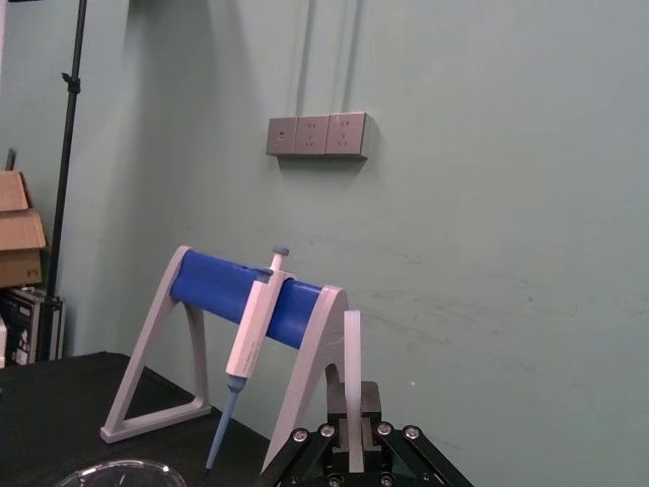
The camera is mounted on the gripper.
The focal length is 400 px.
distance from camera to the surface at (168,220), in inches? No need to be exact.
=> 49 in
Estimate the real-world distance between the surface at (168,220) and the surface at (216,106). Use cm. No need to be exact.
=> 38 cm
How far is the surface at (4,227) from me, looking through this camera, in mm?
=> 1575 mm
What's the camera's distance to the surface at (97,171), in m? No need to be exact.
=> 1.53 m
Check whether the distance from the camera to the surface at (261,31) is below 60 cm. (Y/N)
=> N
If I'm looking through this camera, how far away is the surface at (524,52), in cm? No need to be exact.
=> 67 cm
